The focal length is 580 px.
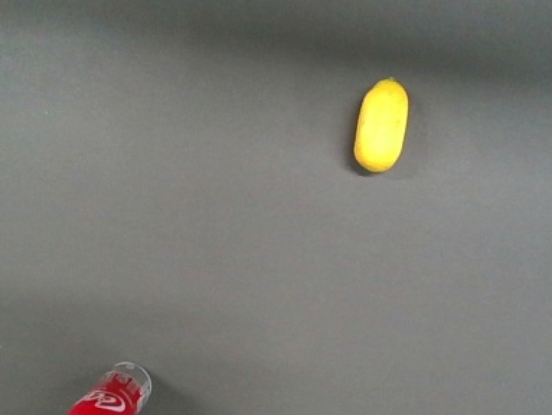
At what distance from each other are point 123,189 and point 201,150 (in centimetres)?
8.8

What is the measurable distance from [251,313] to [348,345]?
10.7cm

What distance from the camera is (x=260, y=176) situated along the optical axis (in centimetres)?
57.8

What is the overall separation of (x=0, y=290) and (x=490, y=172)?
0.514 metres

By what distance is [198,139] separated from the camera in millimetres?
574

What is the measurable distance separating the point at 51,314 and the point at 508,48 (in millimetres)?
529

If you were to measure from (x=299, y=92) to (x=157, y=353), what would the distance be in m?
0.305

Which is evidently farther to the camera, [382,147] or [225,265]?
[225,265]

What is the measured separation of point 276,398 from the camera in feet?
1.954

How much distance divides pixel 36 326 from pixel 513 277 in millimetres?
497

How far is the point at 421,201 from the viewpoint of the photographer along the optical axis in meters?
0.578

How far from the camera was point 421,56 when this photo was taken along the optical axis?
56.9 cm

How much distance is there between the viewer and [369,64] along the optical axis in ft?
1.865

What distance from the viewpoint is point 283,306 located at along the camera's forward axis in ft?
1.930

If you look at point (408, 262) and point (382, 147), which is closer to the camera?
point (382, 147)

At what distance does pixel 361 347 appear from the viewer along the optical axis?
0.594m

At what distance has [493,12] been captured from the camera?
22.17 inches

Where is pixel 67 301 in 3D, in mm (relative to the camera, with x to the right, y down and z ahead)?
(-218, 99, 589)

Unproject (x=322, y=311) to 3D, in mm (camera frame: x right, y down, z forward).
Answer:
(48, 109, 589)

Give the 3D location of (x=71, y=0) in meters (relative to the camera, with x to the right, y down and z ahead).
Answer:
(-0.196, -0.197, 0.564)
